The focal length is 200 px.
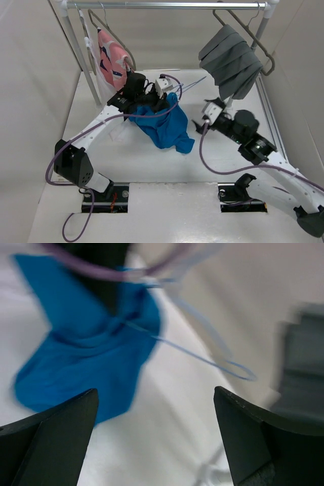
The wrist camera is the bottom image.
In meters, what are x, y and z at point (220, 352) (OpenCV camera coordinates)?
(0.197, -0.046, 0.691)

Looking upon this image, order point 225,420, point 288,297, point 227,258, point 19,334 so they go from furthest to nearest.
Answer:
point 227,258 > point 288,297 > point 19,334 > point 225,420

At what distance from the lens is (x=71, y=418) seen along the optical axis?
0.344 ft

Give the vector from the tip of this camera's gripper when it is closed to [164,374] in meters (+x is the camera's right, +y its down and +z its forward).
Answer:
(0.010, 0.001, 0.375)

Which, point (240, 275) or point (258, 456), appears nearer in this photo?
point (258, 456)

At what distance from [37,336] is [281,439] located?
45.4 centimetres

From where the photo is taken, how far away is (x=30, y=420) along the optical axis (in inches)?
3.45

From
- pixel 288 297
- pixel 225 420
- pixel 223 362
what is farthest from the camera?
pixel 223 362

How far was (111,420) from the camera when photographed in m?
0.403

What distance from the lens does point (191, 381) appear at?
56.0 cm

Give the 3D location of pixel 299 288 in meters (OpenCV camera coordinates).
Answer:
(0.340, -0.195, 0.492)

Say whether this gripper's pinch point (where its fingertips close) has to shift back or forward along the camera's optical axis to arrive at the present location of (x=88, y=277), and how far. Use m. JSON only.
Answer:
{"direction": "forward", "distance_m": 0.058}

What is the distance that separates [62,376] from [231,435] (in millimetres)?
343

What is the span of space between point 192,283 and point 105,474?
24.71 inches

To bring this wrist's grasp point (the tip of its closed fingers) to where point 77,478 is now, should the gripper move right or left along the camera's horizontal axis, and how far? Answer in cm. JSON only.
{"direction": "left", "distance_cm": 4.4}

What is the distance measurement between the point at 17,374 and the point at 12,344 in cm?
6.8

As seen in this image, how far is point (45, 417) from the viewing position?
9.0cm

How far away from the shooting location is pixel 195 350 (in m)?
0.628

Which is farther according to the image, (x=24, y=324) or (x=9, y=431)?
(x=24, y=324)

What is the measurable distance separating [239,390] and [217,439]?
20.8 centimetres

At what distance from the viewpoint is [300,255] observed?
18.52 inches

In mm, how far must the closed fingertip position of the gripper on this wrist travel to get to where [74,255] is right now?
154

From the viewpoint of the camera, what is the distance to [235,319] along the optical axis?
2.080 feet

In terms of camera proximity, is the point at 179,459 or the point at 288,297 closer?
the point at 179,459

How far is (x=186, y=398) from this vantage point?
524mm

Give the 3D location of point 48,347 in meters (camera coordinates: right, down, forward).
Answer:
(-0.218, -0.035, 0.377)

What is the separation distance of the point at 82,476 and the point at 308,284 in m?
0.637
